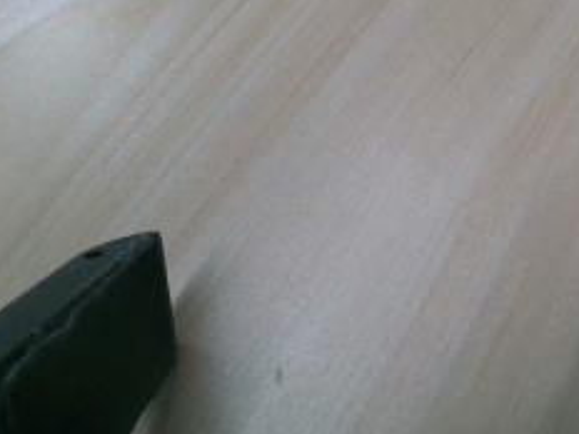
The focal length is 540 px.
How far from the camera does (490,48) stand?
12.5 centimetres

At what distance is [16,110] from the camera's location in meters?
0.134

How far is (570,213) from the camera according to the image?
0.103 m

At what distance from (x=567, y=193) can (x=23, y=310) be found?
0.097 metres

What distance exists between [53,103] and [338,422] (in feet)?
0.314

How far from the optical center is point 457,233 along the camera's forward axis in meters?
0.105

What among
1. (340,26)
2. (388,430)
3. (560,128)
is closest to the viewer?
(388,430)

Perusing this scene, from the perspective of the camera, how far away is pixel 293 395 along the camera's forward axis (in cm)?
9.7

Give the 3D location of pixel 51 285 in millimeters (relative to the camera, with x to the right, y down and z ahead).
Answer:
(-31, 9, 77)

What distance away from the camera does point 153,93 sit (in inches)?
5.17

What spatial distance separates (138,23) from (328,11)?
0.047 metres

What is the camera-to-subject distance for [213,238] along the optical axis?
0.113m

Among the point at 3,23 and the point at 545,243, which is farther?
the point at 3,23

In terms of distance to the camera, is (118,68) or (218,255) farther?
(118,68)

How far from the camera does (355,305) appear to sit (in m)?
0.102

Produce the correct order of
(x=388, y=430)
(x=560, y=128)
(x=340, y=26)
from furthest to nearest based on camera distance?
1. (x=340, y=26)
2. (x=560, y=128)
3. (x=388, y=430)

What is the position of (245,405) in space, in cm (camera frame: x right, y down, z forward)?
(-0.7, 3.3, 9.7)

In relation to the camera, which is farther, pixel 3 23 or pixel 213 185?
pixel 3 23

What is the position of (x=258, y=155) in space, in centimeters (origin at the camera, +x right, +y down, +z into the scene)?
(-0.6, -1.3, 12.0)

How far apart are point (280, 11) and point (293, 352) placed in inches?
3.37

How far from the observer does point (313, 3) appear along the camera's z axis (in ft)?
0.453

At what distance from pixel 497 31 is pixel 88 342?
112 mm

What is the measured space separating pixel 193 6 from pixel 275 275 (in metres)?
0.077
